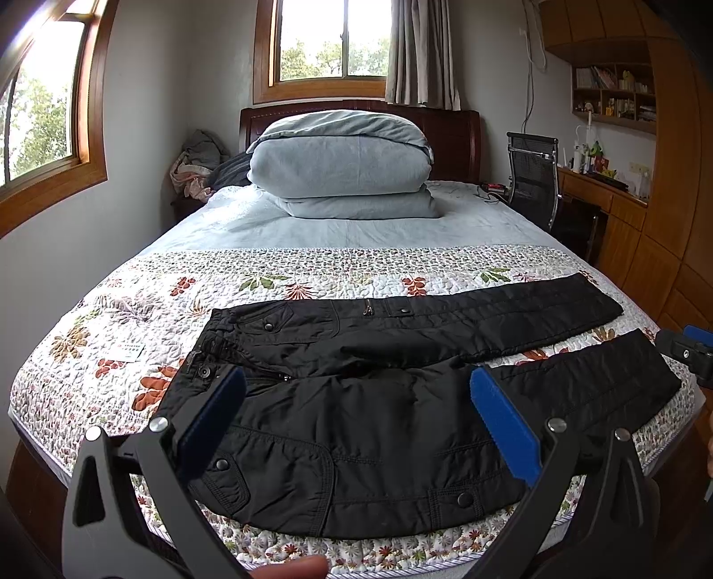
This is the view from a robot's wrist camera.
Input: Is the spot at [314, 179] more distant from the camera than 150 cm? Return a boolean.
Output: false
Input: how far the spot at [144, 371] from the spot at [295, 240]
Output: It's about 65.3 cm.
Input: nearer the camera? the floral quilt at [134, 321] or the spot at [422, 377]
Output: The spot at [422, 377] is closest.
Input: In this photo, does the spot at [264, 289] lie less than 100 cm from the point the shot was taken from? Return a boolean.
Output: true
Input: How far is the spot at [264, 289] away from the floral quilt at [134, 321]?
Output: Just about 33.3 cm.
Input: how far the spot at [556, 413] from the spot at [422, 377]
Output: Estimated: 22.1 cm.
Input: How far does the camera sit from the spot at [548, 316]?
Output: That's 48.5 cm.
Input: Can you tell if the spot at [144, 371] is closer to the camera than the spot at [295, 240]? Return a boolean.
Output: true
